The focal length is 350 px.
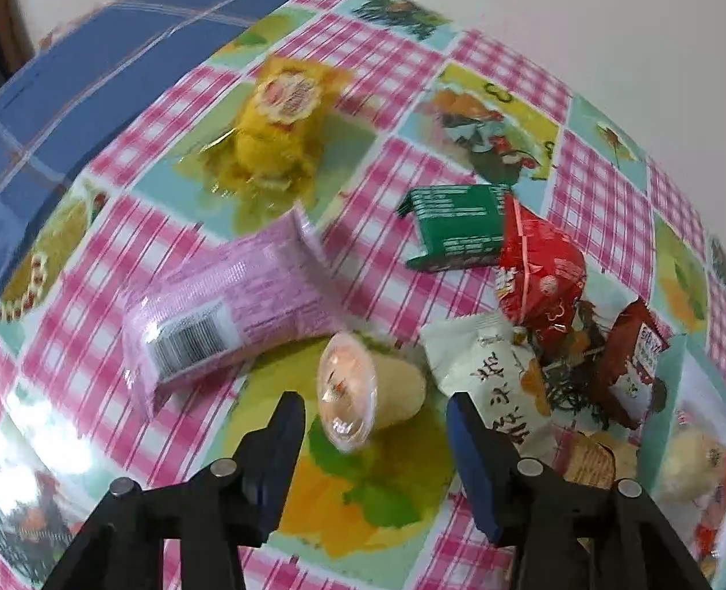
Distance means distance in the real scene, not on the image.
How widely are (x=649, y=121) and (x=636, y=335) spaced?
276 millimetres

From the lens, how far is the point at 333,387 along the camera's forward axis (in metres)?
0.138

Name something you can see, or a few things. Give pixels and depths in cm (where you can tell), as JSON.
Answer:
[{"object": "white packet", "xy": [496, 382], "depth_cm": 15.9}, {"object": "pink packet", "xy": [226, 313], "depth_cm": 12.7}, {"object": "yellow wrapped cake", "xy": [277, 129], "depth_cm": 15.9}, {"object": "yellow jelly cup", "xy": [369, 396]}, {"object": "green packet", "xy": [453, 226], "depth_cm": 17.4}, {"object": "red packet", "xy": [539, 272], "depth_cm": 14.4}]

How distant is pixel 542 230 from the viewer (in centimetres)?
15.3

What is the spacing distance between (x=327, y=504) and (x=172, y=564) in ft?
0.284

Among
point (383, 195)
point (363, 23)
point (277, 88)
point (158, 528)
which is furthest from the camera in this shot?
point (363, 23)

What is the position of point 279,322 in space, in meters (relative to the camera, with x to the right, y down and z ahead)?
(-0.033, 0.011, 0.135)

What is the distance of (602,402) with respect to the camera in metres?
0.179

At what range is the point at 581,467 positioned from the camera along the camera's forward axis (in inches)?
5.79

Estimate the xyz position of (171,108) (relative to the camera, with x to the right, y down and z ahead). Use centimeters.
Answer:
(-13.7, -13.4, 19.9)

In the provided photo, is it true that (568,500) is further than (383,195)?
No

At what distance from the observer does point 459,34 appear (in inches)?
10.61

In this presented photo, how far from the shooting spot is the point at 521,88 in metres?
0.262

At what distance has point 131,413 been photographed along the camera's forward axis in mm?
136

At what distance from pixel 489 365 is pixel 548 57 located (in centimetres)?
33.8

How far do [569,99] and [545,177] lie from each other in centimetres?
13.7

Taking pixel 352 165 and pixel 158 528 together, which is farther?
pixel 352 165

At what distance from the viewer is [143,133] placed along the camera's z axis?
18.9 cm
